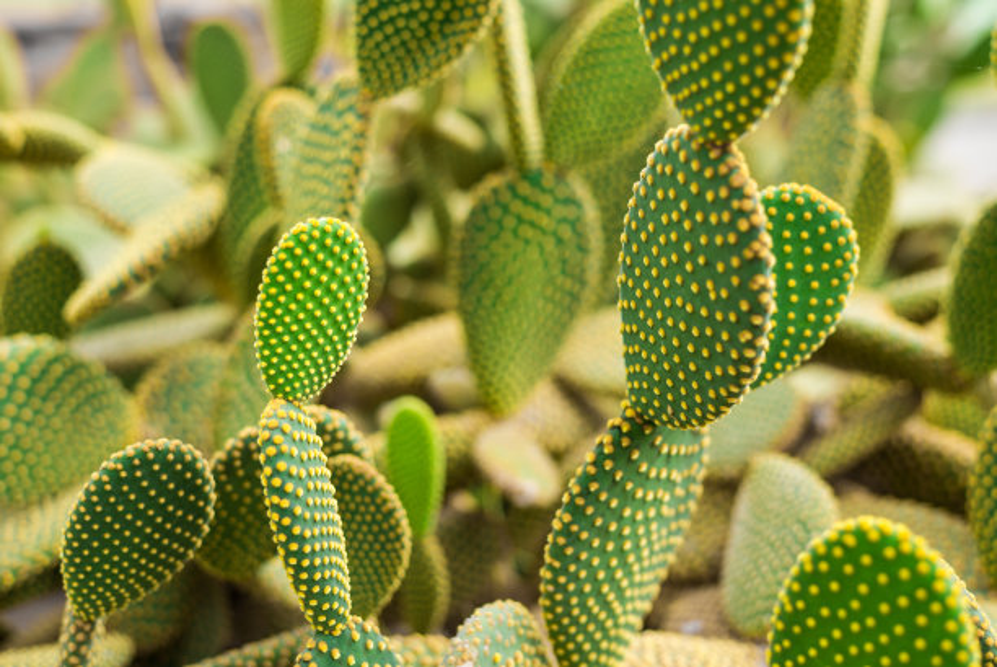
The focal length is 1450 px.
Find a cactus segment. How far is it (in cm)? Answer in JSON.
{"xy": [694, 282], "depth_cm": 52.7}
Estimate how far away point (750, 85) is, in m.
0.48
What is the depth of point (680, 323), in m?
0.54
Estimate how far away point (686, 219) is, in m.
0.52
